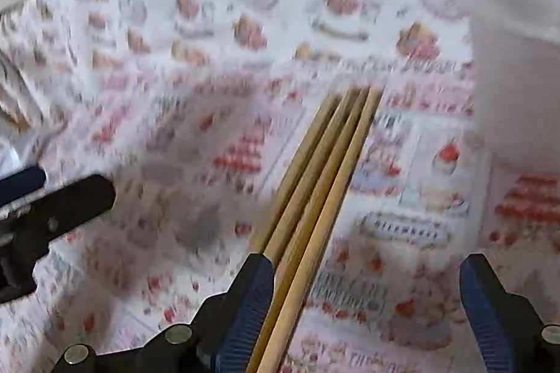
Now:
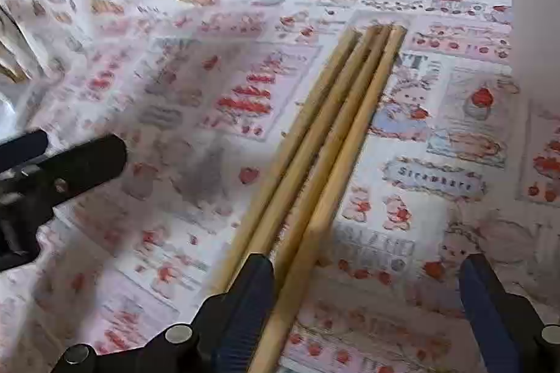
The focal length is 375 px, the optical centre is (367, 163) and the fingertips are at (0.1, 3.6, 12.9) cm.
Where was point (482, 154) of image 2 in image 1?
[448, 205]
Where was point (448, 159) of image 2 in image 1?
[418, 212]
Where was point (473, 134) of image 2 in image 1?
[439, 188]
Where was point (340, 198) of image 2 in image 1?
[323, 248]
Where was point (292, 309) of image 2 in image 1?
[284, 343]
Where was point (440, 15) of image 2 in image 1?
[413, 75]
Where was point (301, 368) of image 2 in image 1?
out of view
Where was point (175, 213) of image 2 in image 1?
[178, 261]
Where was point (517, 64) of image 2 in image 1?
[479, 121]
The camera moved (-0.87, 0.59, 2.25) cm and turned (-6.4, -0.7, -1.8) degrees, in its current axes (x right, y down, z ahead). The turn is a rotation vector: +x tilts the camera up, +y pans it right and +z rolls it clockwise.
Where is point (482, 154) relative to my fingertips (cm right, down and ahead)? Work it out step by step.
Match in image 1: (448, 205)
Lens distortion: too large to triangulate
Estimated depth ≈ 15.7 cm
Right of the camera ≈ 5.0 cm
Down from the camera ≈ -0.4 cm
Offset = (right, down, depth) - fingertips = (5.0, -0.4, 15.7) - (0.1, 3.6, 12.9) = (4.9, -4.0, 2.8) cm
Between the fingers? no
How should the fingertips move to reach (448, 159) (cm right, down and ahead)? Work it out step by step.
Match in image 1: (418, 212)
Lens distortion: small
With the camera's turn undone = (418, 212) rotated by (6.4, 0.7, 1.8) degrees = (421, 172)
Parallax in x = 421 - 448 = -27 px
Pixels from centre = 421 - 367 = 54 px
Depth = (focal length × move right - pixels from centre × move ahead) / parallax = (375 × (-0.87) - 54 × 2.25) / (-27) = (-326.25 - 121.5) / (-27) = -447.75 / (-27) = 16.6 cm
Right of the camera = (x - centre x) × depth / focal length = (448 - 367) × 16.6 / 375 = 3.6 cm
Down from the camera = (y - centre y) × depth / focal length = (159 - 163) × 16.6 / 375 = -0.2 cm
Offset = (right, down, depth) - fingertips = (3.6, -0.2, 16.6) - (0.1, 3.6, 12.9) = (3.5, -3.8, 3.7) cm
Between the fingers? no
